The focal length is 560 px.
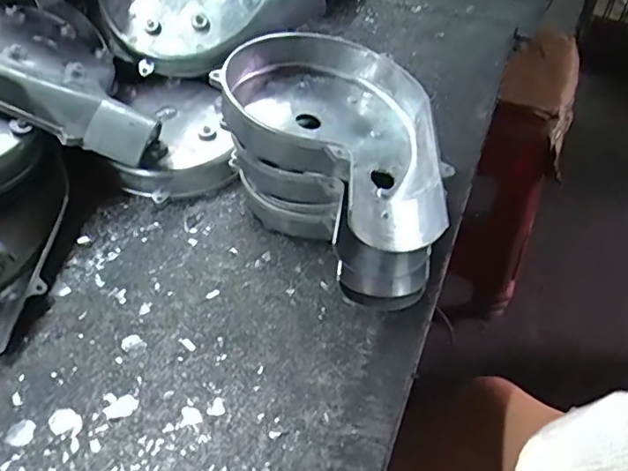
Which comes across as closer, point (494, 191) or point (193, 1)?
point (193, 1)

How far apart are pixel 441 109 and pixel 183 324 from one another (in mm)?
320

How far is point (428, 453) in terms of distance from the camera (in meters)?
0.558

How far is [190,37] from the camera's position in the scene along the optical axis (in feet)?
1.648

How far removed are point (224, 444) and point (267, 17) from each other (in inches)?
14.40

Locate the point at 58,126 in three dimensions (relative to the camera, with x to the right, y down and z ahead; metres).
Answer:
(-0.186, -0.080, 0.412)

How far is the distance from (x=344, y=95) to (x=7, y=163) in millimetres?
255

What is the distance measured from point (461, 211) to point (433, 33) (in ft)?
0.798

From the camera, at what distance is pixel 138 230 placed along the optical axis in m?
0.455

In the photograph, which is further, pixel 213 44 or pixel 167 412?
pixel 213 44

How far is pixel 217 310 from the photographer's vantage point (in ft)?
1.340

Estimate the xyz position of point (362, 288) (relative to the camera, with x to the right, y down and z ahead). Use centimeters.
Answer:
(3.3, 3.6, 38.5)

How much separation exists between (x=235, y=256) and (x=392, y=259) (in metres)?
0.137

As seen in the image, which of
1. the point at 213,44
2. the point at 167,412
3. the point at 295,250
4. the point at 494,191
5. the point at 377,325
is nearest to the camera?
the point at 167,412

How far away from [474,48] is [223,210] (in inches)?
12.10

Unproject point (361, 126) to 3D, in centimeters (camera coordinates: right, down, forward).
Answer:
(3.6, -8.3, 42.9)

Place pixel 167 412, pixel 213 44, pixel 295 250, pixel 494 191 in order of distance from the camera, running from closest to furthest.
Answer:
pixel 167 412 → pixel 295 250 → pixel 213 44 → pixel 494 191

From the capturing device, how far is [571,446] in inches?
9.89

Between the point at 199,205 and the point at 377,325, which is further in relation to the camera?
the point at 199,205

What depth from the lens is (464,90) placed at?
0.527m

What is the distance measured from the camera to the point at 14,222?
0.428m

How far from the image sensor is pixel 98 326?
39.6cm

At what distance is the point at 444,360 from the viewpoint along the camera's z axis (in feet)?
3.541
